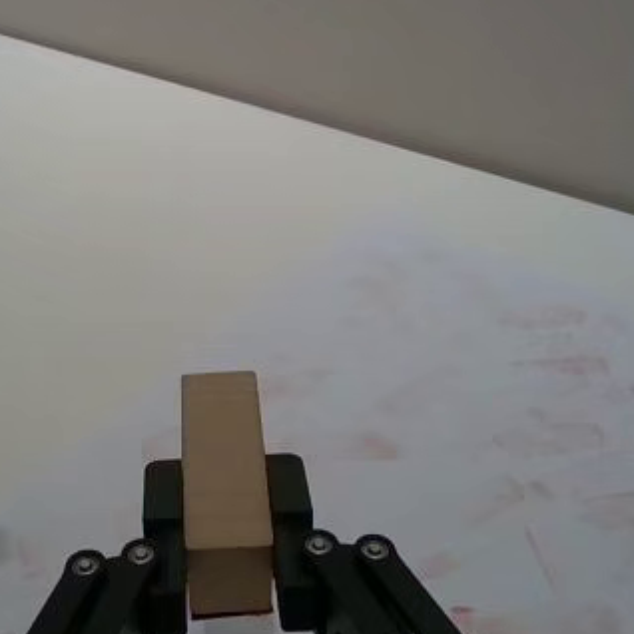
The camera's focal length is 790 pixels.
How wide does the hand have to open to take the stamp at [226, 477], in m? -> About 0.019 m.
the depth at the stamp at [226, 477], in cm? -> About 16.8 cm.
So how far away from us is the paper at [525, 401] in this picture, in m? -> About 0.307 m.
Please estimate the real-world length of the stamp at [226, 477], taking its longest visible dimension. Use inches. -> About 2.1 in.
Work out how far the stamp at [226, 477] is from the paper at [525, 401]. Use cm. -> About 18.5 cm.
